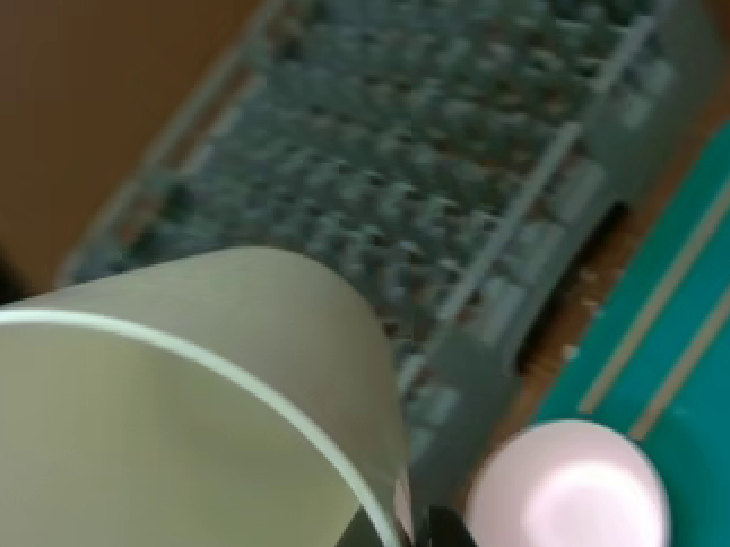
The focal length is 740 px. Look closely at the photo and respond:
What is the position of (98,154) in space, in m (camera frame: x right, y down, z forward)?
(-0.317, -0.142, 0.893)

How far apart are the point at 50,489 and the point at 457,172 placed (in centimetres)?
54.8

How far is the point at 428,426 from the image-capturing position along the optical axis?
485 millimetres

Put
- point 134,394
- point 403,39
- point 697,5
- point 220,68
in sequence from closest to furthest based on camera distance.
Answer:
point 134,394
point 697,5
point 403,39
point 220,68

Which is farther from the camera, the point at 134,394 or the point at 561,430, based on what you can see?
the point at 561,430

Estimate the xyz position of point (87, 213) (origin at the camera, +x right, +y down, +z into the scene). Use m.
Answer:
(-0.334, -0.073, 0.905)

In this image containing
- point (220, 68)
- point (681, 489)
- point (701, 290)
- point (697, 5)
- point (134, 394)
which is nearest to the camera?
point (134, 394)

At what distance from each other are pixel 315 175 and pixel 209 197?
0.164m

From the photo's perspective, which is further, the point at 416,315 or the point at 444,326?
the point at 416,315

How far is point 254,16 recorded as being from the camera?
964 mm

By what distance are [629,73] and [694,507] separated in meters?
0.294

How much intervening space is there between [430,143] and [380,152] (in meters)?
0.053

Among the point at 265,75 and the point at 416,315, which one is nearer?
the point at 416,315

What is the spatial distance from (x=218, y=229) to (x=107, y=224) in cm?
12.0

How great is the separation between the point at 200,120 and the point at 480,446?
539 mm

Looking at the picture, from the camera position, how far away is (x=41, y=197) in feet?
2.850

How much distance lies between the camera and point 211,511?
0.140 meters

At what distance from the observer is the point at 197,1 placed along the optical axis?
3.003ft

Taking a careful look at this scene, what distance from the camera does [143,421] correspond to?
5.51 inches

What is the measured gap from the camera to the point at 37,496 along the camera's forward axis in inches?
4.67

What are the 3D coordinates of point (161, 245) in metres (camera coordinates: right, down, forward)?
(-0.231, -0.033, 0.854)

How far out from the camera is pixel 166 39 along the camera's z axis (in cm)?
90.5

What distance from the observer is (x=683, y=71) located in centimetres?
53.4
